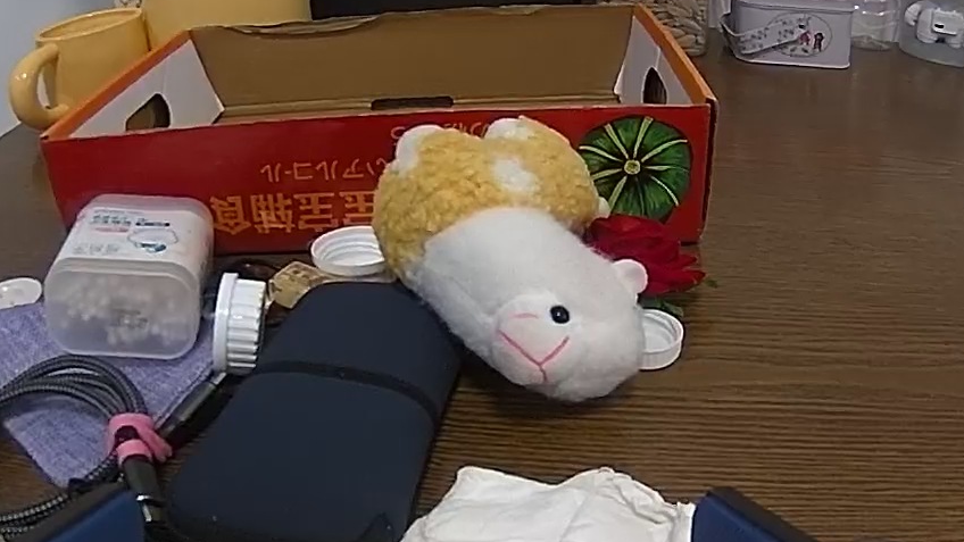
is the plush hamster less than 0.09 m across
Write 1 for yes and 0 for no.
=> 0
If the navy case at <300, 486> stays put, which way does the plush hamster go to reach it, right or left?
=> left
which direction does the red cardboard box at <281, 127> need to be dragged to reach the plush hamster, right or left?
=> right
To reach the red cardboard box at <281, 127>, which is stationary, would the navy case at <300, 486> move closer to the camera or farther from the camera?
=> farther
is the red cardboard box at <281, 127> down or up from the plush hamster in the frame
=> up
